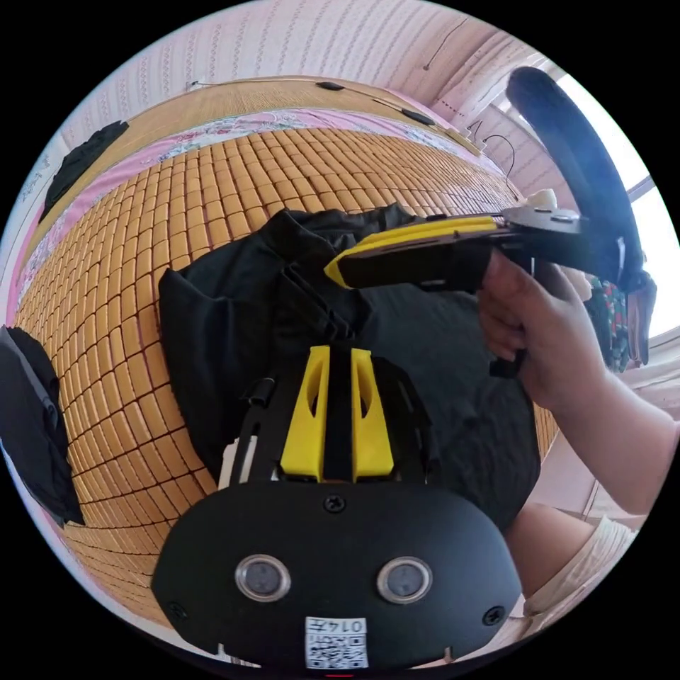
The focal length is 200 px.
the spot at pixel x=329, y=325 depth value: 18.1 cm
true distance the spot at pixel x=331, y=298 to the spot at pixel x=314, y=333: 4.1 cm
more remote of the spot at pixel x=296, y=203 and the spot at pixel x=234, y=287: The spot at pixel x=296, y=203
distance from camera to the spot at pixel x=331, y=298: 19.5 cm
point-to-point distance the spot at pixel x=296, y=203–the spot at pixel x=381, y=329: 19.8 cm
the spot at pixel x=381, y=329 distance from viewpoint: 20.8 cm
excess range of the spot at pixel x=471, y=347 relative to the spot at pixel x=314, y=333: 6.4 cm
